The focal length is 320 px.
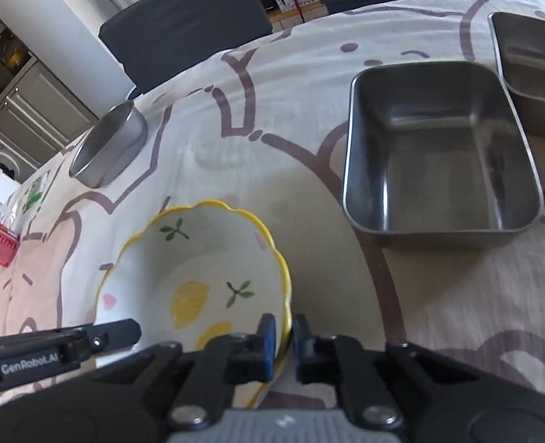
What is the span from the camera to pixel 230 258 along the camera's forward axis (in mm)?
189

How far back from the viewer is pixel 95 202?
35.6 cm

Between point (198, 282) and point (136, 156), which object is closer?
point (198, 282)

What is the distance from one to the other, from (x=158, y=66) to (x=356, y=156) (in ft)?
2.457

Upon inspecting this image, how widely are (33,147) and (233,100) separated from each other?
275.8 cm

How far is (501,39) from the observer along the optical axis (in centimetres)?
20.1

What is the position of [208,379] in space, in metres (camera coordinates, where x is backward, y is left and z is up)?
(-0.069, 0.016, -0.037)

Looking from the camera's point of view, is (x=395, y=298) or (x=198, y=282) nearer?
(x=395, y=298)

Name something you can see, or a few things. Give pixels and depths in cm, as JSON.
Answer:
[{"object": "round steel bowl", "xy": [109, 151], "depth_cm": 33.3}]

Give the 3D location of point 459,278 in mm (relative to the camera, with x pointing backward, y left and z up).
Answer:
(-160, -107, -31)

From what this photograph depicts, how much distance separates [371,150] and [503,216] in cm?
9.8

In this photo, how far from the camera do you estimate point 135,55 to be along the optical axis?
69.4 centimetres

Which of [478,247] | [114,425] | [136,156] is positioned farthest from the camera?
[136,156]

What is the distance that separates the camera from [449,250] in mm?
168

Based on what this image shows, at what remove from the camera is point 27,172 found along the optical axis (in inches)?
92.21

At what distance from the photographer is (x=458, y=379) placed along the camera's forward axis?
6.4cm

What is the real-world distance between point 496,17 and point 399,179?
0.193m

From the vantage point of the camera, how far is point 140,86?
0.768 m
